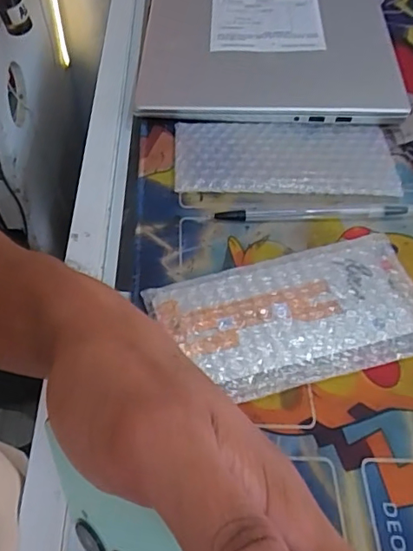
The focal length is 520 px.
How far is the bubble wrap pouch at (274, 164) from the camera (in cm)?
40.9
